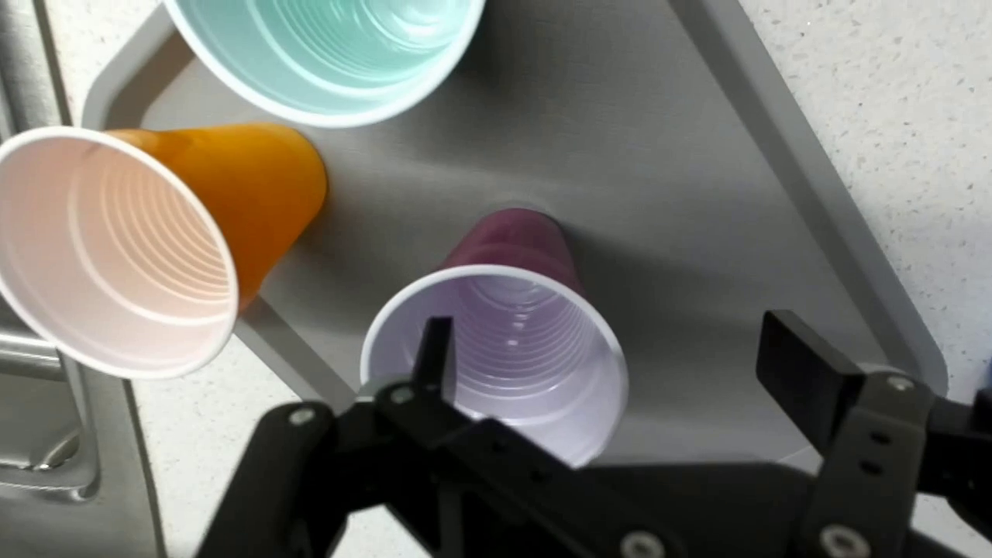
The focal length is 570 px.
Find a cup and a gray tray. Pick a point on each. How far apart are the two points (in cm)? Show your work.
Cup: at (539, 355), depth ≈ 26.4 cm
Gray tray: at (611, 117), depth ≈ 27.0 cm
Gap in the image plane ≈ 11.8 cm
Depth gap = 27.0 − 26.4 = 0.6 cm
Straight-line distance = √(gap in the image plane² + depth gap²) = √(11.8² + 0.6²) = 11.8 cm
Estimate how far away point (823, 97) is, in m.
0.259
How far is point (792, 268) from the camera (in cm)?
29.0
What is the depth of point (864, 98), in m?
0.258
